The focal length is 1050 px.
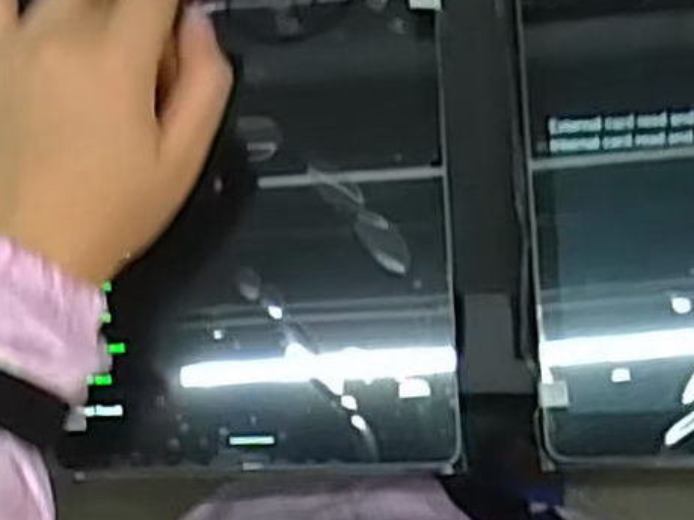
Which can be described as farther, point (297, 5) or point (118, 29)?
point (297, 5)

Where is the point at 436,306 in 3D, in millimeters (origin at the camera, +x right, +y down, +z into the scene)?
(34, 20, 442)

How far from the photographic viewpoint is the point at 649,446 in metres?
0.44

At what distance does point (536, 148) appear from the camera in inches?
17.92

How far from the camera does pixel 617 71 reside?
1.519 ft

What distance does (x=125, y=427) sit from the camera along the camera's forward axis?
0.43 meters

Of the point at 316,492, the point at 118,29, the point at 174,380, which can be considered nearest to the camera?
the point at 118,29

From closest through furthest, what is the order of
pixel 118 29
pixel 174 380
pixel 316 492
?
pixel 118 29, pixel 174 380, pixel 316 492

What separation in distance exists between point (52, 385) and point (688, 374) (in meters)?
0.25

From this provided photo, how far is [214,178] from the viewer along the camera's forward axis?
444mm

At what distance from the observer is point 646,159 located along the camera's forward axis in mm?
456

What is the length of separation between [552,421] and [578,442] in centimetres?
1.3

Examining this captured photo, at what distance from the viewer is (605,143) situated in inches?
18.02

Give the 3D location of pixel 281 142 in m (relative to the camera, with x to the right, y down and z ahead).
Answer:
(-0.030, -0.049, 0.452)

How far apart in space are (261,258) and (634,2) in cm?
18.6

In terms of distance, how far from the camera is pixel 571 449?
0.44m

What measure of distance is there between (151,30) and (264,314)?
0.453ft

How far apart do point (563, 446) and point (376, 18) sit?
19.4 centimetres

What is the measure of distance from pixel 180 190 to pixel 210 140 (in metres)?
0.02

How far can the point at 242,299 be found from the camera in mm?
443

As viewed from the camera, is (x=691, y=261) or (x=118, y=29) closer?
(x=118, y=29)

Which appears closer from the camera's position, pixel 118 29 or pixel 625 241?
pixel 118 29

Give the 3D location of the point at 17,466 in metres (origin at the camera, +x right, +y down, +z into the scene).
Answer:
(-0.107, 0.067, 0.326)
